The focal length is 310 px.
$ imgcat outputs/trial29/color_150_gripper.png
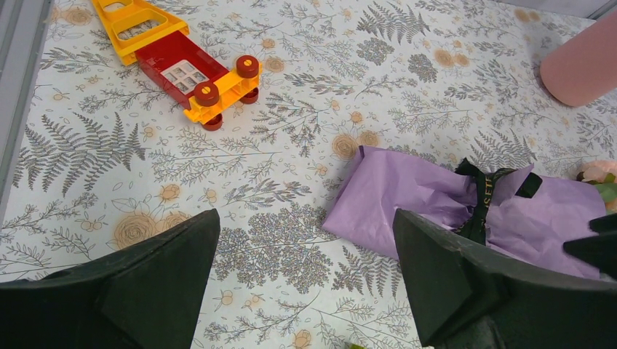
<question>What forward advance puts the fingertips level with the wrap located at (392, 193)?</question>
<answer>around 152 mm</answer>
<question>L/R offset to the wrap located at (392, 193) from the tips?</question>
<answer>right: 105 mm</answer>
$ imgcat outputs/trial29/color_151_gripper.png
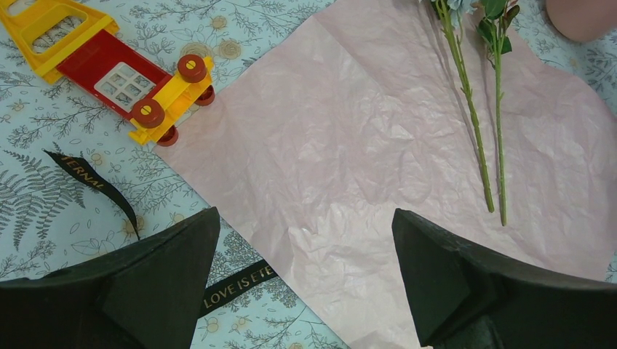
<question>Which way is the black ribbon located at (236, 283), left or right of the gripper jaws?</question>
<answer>left</answer>
